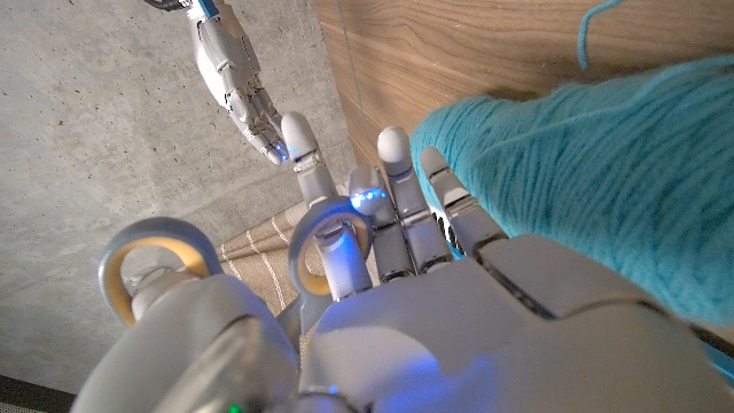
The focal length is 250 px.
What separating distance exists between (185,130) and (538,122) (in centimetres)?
90.5

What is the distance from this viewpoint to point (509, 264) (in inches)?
2.74

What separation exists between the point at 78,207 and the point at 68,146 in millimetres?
185

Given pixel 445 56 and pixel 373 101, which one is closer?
pixel 445 56

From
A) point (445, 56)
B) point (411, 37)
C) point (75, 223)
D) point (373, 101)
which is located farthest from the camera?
point (75, 223)

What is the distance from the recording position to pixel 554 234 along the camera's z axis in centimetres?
13.3

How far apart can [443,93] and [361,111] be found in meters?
0.399

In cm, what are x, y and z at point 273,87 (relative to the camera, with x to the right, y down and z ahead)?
(-27.3, -35.8, 79.4)

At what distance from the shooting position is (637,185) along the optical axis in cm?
10.0

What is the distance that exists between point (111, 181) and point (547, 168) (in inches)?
41.79

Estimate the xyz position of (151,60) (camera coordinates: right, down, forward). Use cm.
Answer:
(-53.7, -36.0, 65.5)

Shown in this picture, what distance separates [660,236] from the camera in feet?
0.319

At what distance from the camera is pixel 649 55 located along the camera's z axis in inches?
5.89

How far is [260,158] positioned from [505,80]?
82.2cm

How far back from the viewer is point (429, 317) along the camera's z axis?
0.203 feet

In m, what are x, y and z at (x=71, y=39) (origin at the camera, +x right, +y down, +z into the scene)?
(-0.664, -0.365, 0.587)

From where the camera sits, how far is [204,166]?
0.846 m

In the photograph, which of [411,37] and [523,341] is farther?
[411,37]

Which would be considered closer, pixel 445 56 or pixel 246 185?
pixel 445 56

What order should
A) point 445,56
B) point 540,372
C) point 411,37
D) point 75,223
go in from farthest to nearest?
point 75,223, point 411,37, point 445,56, point 540,372

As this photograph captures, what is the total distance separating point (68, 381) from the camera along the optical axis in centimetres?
111.8

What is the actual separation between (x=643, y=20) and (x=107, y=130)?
40.38 inches

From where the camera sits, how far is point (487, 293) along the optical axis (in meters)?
0.064
